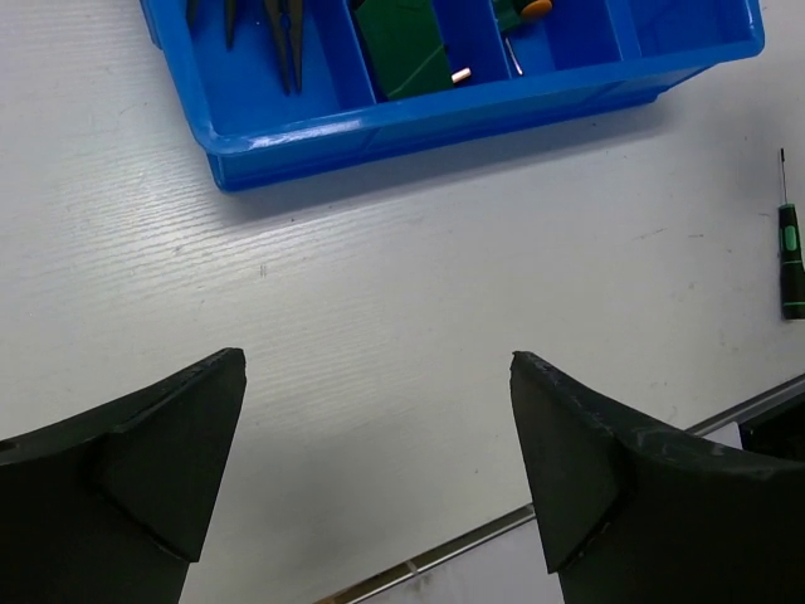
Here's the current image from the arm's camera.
Question: To grab the metal strip seen at (503,521), do I steer left or right?
Answer: right

Question: Depth to the screwdriver seen at (789,258), please. Answer in millimeters.
Answer: 412 millimeters

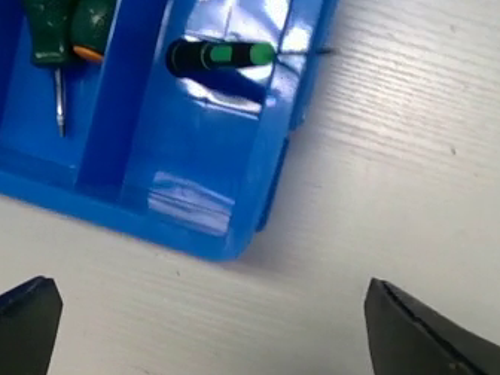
Question: Depth to the thin black screwdriver seen at (222,55), please. Answer in millimeters.
Answer: 248 millimeters

